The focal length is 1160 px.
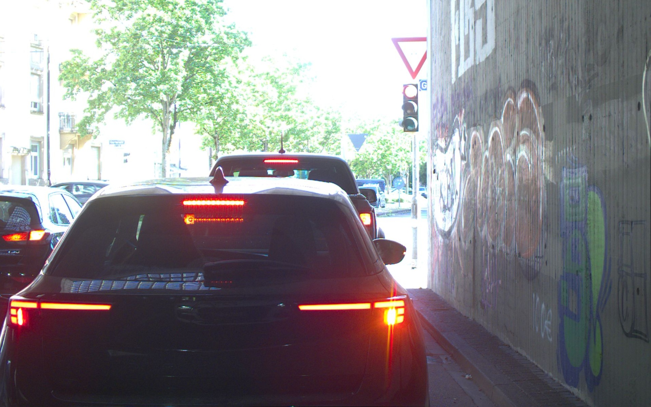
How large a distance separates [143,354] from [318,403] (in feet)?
2.29

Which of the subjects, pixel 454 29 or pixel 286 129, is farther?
pixel 286 129

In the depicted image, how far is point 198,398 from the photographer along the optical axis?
4.33 meters

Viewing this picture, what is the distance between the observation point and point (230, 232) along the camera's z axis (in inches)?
187

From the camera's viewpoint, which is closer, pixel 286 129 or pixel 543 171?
pixel 543 171

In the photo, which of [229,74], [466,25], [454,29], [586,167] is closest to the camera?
[586,167]

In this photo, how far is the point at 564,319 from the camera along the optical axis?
8.30 meters

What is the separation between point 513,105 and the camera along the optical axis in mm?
10265

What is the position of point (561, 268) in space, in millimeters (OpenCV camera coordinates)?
(1724, 496, 8410)

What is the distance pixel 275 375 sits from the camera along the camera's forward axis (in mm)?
4274

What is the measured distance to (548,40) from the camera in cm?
886

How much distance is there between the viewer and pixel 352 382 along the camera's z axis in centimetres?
446

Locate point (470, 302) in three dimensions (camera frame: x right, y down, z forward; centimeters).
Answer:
(162, 112, 1276)

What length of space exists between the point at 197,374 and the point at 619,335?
11.0ft

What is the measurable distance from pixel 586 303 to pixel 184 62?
156 feet

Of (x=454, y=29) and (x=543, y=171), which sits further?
(x=454, y=29)

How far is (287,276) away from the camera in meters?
4.40

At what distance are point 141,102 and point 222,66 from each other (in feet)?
18.2

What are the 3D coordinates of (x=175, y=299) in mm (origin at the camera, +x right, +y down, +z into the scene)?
(-561, 376, 4393)

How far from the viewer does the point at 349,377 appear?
4339mm

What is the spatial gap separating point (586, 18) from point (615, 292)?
6.10 feet

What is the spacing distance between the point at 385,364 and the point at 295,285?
1.48 ft

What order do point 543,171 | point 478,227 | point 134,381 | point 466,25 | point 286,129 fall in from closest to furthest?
point 134,381
point 543,171
point 478,227
point 466,25
point 286,129
